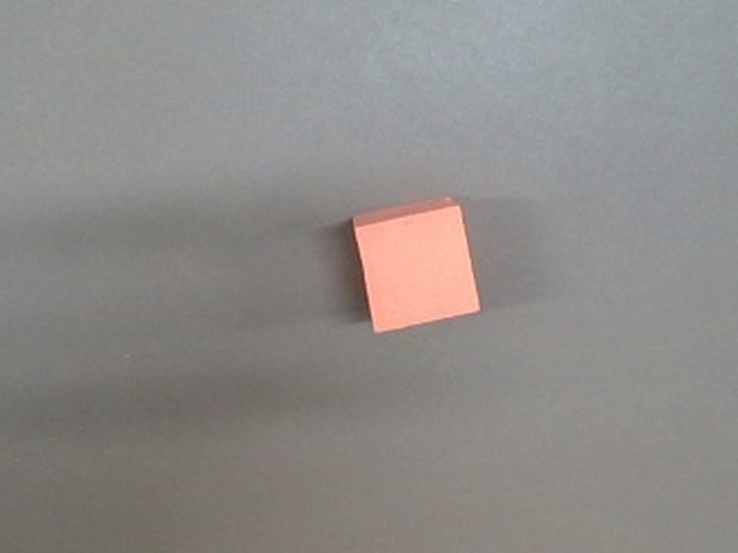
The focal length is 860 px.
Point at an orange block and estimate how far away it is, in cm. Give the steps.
Pixel: (414, 247)
Edges: (405, 205), (428, 320)
Apparent size = sqrt((428 - 405)**2 + (320 - 205)**2) = 117 px
Real size ~ 6.3 cm
Distance = focal length * real size / apparent size = 860 * 6.3 / 117 = 46.3 cm
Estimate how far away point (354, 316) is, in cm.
53.3
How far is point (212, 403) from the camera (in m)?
0.550
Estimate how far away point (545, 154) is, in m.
0.503
